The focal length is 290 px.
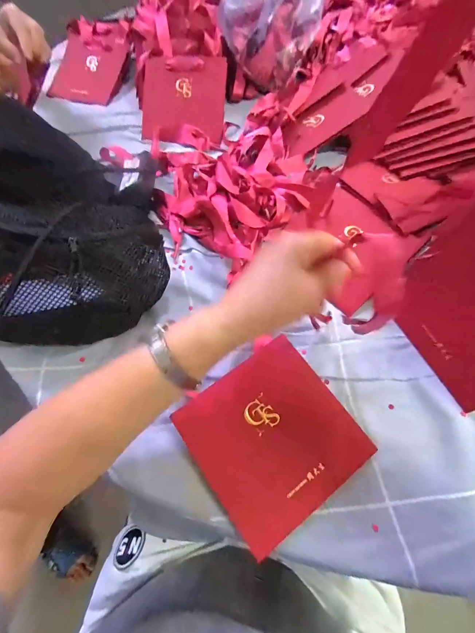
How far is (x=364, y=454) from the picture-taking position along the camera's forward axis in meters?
0.264

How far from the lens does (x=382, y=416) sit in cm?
28.7

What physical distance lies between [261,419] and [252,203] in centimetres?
26.4

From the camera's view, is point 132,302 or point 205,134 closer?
point 132,302

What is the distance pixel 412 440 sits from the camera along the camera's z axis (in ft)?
0.912

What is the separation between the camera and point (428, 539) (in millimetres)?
241

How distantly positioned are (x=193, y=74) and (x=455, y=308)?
538mm

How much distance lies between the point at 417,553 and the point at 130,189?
0.483 m

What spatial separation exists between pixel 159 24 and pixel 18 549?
2.365 ft

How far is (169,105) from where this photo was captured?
496 mm

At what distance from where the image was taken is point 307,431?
10.57 inches

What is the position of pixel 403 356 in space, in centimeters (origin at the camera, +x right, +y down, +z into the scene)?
(17.9, 4.3, 31.1)

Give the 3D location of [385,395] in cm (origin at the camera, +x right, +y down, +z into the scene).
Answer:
(15.1, 8.1, 29.3)

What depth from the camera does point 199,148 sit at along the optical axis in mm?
482

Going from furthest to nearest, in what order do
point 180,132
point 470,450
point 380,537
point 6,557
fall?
point 180,132 > point 470,450 > point 380,537 > point 6,557

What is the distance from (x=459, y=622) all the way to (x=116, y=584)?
3.440 feet

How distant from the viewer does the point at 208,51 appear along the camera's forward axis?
48.4 centimetres

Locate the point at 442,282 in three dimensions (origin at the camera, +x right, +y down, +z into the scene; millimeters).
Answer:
(209, -35, 294)

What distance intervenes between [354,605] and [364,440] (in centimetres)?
24.7

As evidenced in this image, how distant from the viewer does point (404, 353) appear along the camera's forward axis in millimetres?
313

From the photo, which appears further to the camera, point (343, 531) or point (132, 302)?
point (132, 302)

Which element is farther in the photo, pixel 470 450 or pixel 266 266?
pixel 470 450

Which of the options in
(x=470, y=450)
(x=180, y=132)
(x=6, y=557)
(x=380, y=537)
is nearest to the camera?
(x=6, y=557)
